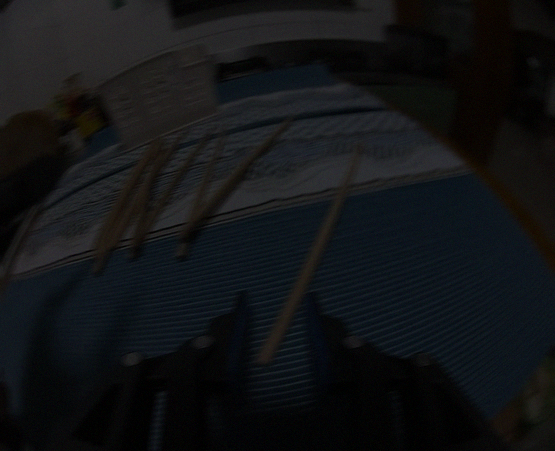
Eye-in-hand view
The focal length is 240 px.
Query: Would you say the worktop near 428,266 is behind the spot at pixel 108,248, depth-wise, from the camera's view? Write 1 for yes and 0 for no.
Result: 0
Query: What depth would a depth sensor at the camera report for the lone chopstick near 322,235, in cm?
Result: Around 16.3 cm
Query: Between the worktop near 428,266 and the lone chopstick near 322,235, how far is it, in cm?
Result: Around 7.9 cm
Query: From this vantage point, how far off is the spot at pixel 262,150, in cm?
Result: Around 24.9 cm
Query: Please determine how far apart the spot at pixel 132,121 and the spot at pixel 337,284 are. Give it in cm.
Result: Around 39.8 cm
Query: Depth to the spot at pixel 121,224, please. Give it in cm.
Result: Around 20.0 cm
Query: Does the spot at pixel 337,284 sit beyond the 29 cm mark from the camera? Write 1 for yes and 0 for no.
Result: 0
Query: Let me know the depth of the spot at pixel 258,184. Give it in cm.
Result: Around 21.3 cm
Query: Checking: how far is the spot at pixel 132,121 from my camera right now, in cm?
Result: Around 31.6 cm
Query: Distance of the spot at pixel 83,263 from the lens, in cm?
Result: Around 17.9 cm
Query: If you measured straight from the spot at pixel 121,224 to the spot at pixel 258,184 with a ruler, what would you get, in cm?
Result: Around 14.4 cm
